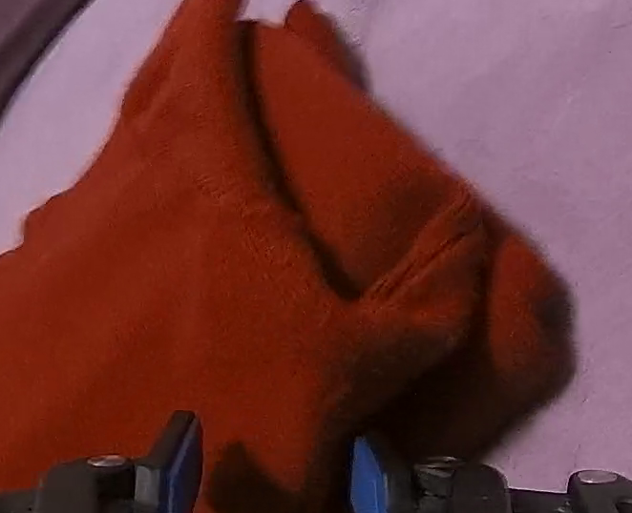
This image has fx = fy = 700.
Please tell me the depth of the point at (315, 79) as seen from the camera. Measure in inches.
7.5 in
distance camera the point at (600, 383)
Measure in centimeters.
13.5 cm
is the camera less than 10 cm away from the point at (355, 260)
nope
